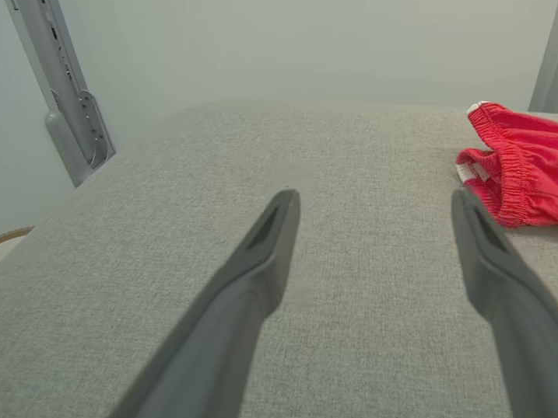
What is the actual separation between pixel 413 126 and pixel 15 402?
39.0 cm

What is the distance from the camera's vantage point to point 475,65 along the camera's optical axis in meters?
0.67

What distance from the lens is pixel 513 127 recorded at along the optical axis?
289 mm

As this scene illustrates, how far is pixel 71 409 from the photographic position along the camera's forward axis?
0.730 ft

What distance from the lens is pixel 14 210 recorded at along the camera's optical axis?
2.422 feet

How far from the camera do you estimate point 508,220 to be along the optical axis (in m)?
0.25

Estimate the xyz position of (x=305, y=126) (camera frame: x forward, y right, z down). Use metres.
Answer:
(0.430, 0.031, -0.095)

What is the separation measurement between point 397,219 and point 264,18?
59.5 cm

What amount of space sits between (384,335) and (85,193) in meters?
0.31

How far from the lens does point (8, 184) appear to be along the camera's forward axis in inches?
28.47

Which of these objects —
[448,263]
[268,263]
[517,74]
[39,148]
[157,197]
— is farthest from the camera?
[39,148]

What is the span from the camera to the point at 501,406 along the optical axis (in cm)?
18.1

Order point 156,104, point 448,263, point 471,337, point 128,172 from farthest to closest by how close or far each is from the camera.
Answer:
1. point 156,104
2. point 128,172
3. point 448,263
4. point 471,337

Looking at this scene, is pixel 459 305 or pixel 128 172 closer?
pixel 459 305

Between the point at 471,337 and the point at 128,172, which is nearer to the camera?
the point at 471,337

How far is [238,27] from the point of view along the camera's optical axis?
752 millimetres

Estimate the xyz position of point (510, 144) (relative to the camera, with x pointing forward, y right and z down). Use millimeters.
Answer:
(264, 180, -50)

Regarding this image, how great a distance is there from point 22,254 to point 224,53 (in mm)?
583

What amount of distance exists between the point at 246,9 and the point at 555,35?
597 millimetres

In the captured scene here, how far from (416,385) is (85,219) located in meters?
0.29

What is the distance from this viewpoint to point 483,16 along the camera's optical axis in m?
0.62

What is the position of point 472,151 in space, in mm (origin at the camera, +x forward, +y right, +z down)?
(289, 160, -48)

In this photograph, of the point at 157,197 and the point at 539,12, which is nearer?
the point at 157,197
